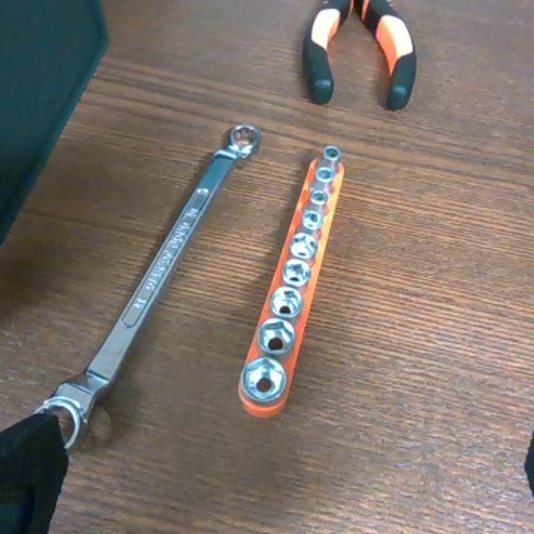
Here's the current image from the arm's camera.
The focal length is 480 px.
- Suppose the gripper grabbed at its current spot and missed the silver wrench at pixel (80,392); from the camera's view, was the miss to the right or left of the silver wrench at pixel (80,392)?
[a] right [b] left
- a
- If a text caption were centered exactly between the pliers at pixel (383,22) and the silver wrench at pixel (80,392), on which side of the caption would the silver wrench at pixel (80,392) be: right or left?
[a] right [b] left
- b
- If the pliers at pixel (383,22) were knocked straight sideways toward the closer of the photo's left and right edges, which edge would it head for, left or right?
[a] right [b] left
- a
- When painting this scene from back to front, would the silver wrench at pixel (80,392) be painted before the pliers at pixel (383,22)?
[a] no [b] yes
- a
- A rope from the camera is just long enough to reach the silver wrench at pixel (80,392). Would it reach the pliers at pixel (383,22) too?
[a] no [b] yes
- a
